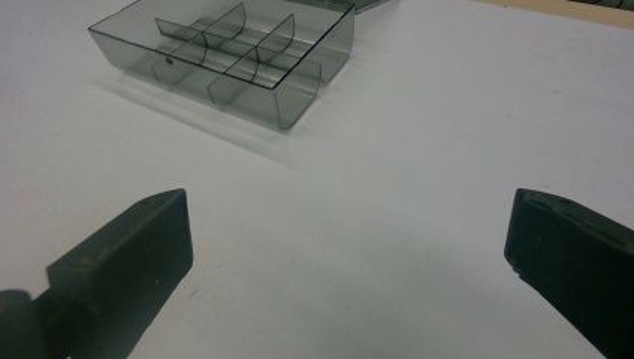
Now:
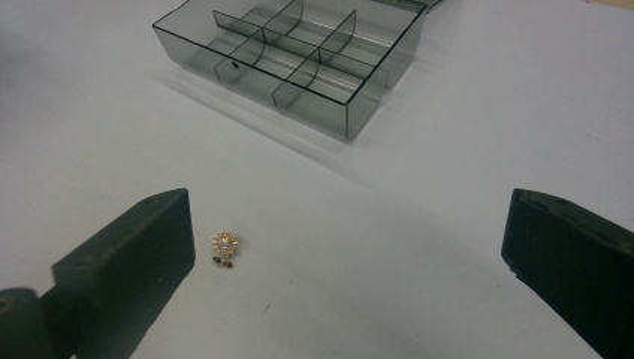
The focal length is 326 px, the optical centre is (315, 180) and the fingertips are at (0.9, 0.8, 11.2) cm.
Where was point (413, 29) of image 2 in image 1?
[341, 26]
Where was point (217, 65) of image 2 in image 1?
[155, 65]
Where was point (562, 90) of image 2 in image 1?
[485, 79]
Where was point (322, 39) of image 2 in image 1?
[259, 40]
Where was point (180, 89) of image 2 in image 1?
[120, 92]
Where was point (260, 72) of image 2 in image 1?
[194, 66]
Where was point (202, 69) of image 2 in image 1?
[143, 73]
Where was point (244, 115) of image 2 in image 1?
[185, 114]
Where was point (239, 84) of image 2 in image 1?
[181, 86]
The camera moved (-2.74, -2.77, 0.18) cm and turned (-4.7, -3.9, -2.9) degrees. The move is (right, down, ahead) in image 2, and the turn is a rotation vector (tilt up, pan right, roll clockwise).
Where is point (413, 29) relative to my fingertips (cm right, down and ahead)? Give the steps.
Same point in image 1: (341, 26)
Lens distortion: small
Without the rotation = (341, 26) rotated by (4.7, 3.9, 2.9) degrees = (374, -7)
Parallax in x = 374 - 413 = -39 px
Pixels from centre = 374 - 315 = 59 px
Depth = (focal length * move right - pixels from centre * move ahead) / parallax = (326 * (-2.74) - 59 * 0.18) / (-39) = (-893.24 - 10.62) / (-39) = -903.86 / (-39) = 23.2 cm
Right of the camera: about 7.0 cm
Down from the camera: about -10.9 cm
Offset = (right, down, depth) - fingertips = (7.0, -10.9, 23.2) - (0.9, 0.8, 11.2) = (6.1, -11.7, 12.0) cm
Would closing now pinch that exact spot? no
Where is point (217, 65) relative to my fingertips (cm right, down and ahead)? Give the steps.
Same point in image 1: (155, 65)
Lens distortion: small
Without the rotation = (155, 65) rotated by (4.7, 3.9, 2.9) degrees = (184, 30)
Parallax in y = 30 - 65 = -35 px
Pixels from centre = 30 - 180 = -150 px
Depth = (focal length * move down - pixels from centre * move ahead) / parallax = (326 * (-2.77) - (-150) * 0.18) / (-35) = (-903.02 - (-27)) / (-35) = -876.02 / (-35) = 25.0 cm
Right of the camera = (x - centre x) * depth / focal length = (217 - 315) * 25.0 / 326 = -7.5 cm
Down from the camera = (y - centre y) * depth / focal length = (65 - 180) * 25.0 / 326 = -8.8 cm
Offset = (right, down, depth) - fingertips = (-7.5, -8.8, 25.0) - (0.9, 0.8, 11.2) = (-8.4, -9.6, 13.8) cm
Would closing now pinch that exact spot? no
